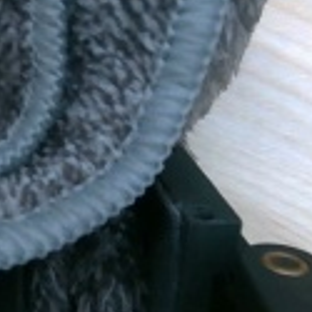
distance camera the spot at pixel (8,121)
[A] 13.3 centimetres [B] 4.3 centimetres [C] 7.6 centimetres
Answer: C
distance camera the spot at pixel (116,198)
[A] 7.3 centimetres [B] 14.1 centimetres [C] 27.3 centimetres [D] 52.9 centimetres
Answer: A
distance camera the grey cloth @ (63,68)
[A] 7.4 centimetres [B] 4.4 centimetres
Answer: A
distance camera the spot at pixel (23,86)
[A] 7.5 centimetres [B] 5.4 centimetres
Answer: A
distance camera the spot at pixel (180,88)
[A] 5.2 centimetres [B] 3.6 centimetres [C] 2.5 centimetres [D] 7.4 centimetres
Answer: D
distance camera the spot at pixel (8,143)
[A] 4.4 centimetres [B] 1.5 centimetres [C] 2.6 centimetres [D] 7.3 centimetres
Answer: D
